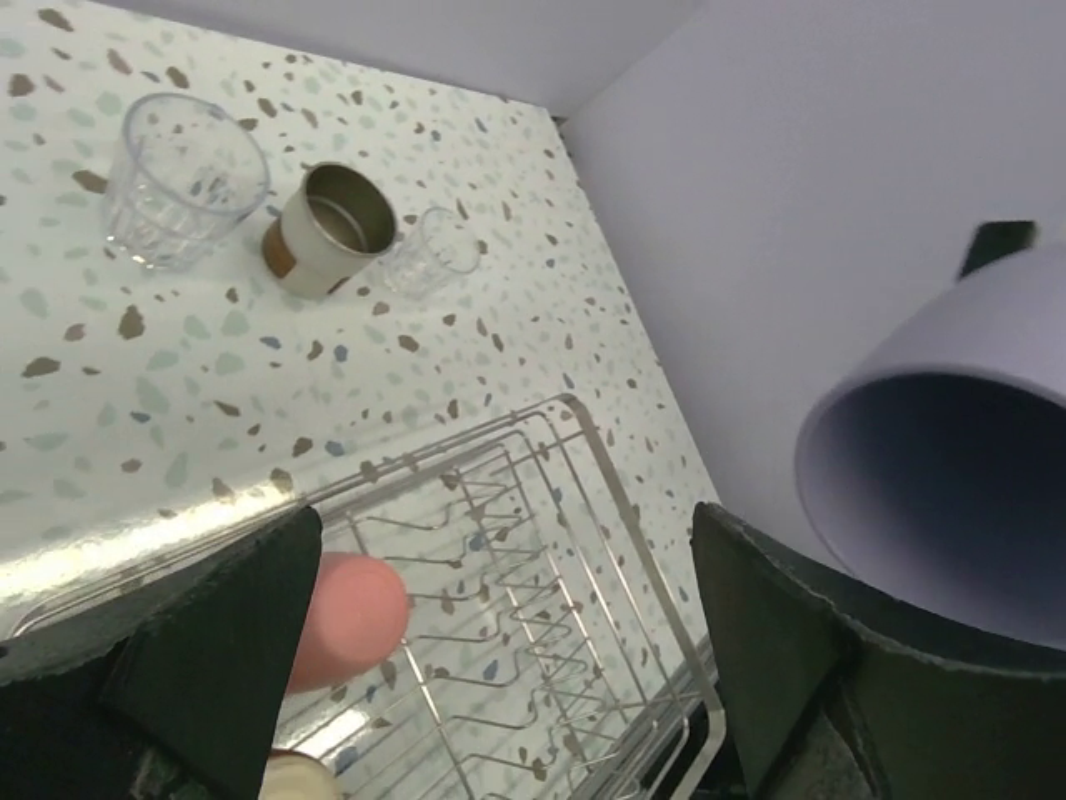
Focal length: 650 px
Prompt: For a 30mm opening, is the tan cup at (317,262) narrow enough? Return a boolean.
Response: false

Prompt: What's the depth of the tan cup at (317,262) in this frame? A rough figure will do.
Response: That's 47cm.

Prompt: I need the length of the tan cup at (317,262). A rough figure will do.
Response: Probably 10cm.

